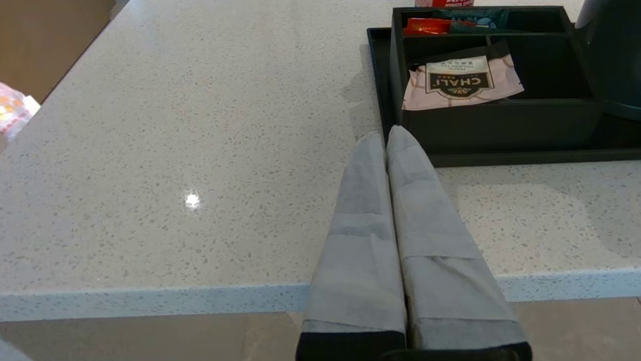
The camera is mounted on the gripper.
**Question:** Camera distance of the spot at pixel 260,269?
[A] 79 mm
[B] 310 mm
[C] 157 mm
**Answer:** [B] 310 mm

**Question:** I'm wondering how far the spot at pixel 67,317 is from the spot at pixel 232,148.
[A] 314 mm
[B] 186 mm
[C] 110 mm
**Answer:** [B] 186 mm

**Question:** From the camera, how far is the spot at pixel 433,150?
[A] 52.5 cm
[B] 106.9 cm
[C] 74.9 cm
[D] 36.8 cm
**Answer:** [D] 36.8 cm

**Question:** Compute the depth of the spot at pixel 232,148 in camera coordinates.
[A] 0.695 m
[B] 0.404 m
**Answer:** [B] 0.404 m

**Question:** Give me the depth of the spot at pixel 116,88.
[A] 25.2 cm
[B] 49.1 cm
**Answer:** [B] 49.1 cm

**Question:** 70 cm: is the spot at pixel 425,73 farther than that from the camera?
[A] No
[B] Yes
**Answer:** [A] No

